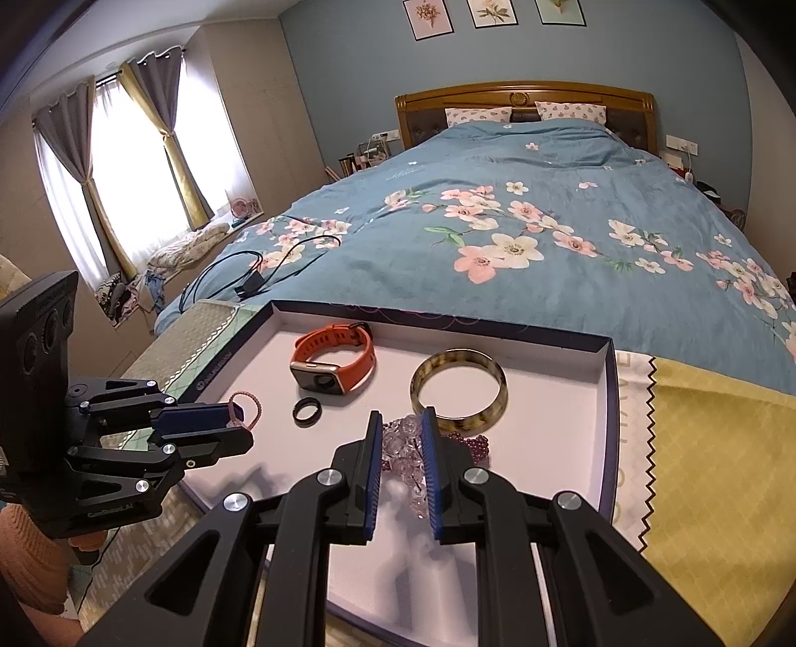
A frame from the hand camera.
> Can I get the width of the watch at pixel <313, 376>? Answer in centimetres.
6.3 centimetres
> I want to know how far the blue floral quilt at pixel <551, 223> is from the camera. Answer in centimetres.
52.7 centimetres
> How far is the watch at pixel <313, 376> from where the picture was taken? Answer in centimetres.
21.0 centimetres
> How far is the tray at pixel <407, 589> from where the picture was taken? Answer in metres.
0.113 metres
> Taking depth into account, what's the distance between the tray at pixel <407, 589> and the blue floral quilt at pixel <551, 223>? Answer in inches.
24.7 inches
